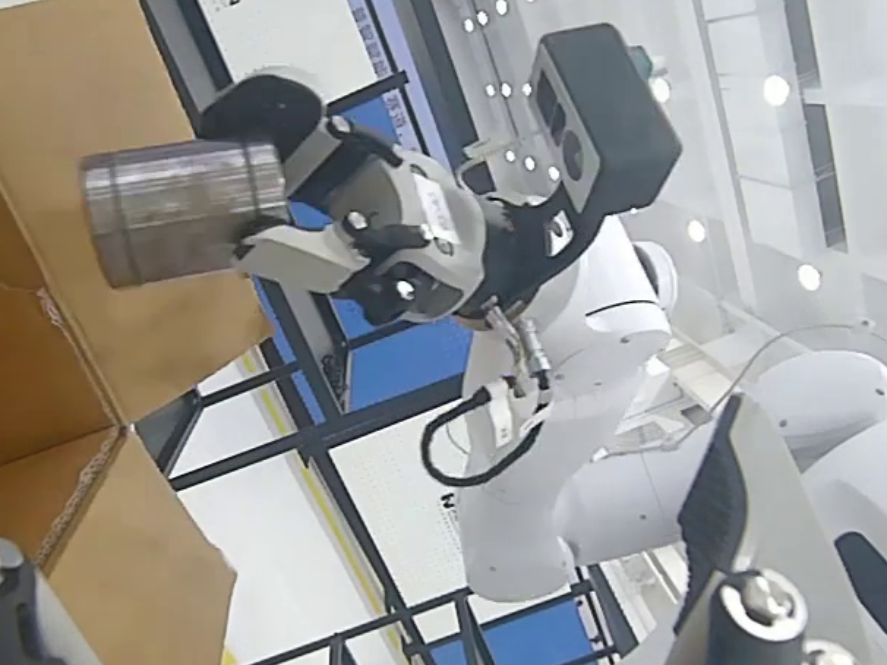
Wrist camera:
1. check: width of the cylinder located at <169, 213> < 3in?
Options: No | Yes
Yes
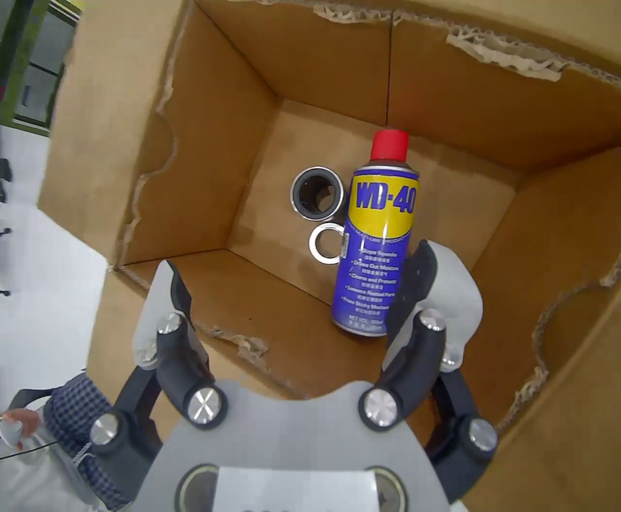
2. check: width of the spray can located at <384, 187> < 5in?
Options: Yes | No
Yes
